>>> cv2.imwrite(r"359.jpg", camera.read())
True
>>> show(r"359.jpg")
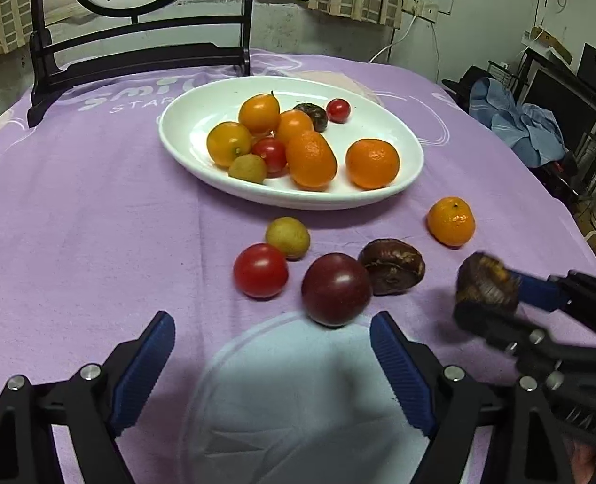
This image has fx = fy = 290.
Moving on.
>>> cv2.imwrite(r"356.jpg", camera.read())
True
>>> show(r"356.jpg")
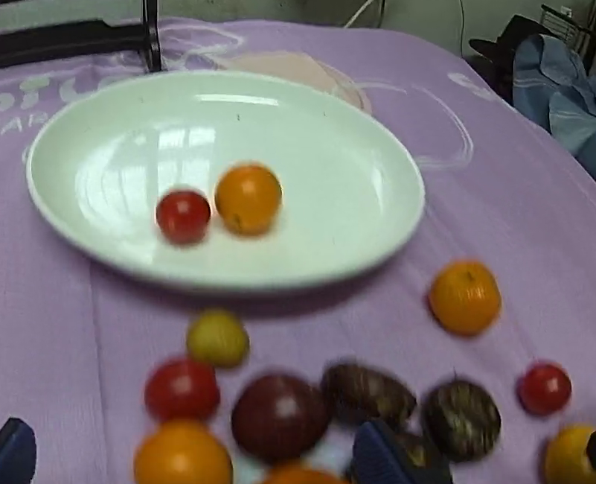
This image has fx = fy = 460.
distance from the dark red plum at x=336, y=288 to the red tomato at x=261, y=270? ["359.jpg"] 0.040 metres
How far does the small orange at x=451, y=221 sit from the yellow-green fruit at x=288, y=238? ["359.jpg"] 0.134 metres
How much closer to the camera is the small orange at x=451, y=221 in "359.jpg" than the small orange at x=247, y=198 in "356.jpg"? 0.036 metres
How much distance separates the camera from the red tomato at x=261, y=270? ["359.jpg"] 0.150 metres
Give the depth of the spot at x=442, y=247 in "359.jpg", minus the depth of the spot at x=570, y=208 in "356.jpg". -0.161 metres
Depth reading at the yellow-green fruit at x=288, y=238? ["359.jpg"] 0.172 metres
